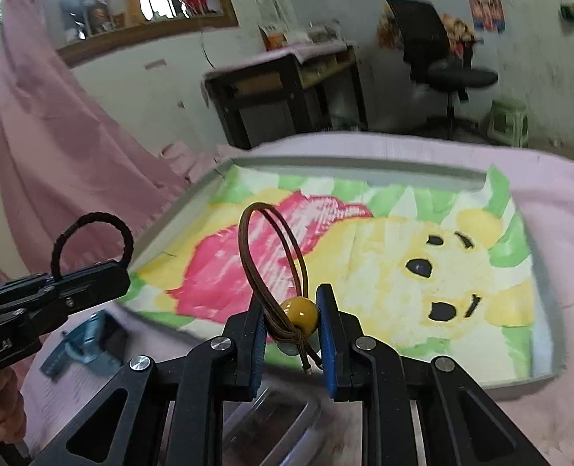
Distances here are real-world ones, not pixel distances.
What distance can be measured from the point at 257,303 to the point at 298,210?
0.192 metres

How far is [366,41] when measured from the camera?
145.2 centimetres

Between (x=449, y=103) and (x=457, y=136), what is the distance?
0.249m

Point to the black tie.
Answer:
(92, 236)

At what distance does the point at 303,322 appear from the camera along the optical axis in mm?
102

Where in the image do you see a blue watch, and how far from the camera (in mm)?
(88,345), 143 mm

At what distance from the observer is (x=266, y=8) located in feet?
3.903

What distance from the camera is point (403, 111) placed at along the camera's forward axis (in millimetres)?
1689

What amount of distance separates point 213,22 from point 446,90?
1.278m

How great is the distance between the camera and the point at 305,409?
11.2 centimetres

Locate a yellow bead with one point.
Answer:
[303,311]

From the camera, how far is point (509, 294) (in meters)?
0.152

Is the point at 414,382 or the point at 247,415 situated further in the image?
the point at 247,415

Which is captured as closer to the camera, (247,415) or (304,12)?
(247,415)

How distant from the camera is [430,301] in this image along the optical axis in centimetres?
17.1

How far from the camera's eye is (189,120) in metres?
0.880

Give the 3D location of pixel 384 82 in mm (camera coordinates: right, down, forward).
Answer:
(704, -1084, 1616)

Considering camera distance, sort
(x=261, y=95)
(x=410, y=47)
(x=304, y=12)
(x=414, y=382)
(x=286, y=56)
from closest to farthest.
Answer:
(x=414, y=382)
(x=286, y=56)
(x=261, y=95)
(x=410, y=47)
(x=304, y=12)

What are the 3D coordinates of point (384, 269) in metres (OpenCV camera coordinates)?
(0.078, 0.030, 0.204)

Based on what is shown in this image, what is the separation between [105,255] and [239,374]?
620mm
